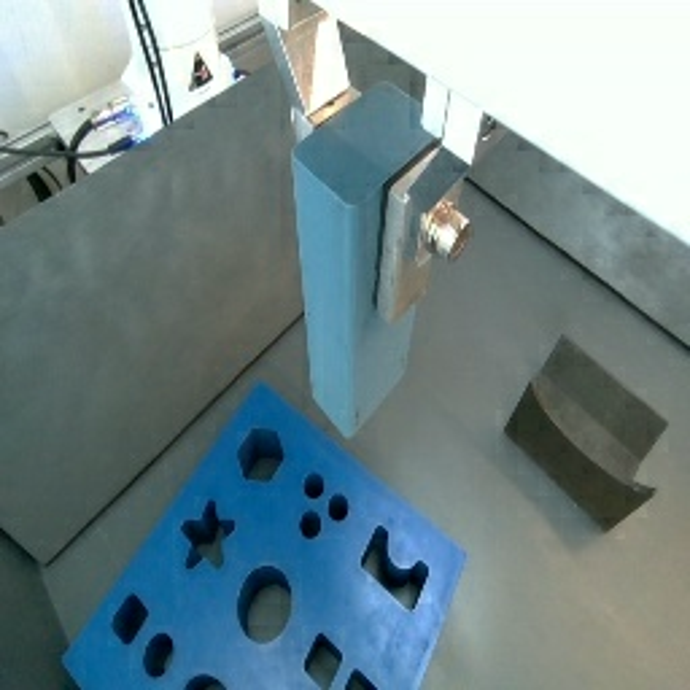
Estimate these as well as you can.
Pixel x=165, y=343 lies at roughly 17 inches from the camera.
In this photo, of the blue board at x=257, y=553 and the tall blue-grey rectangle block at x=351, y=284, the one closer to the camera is the tall blue-grey rectangle block.
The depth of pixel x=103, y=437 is 16 inches.
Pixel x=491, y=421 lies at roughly 18 inches from the camera.
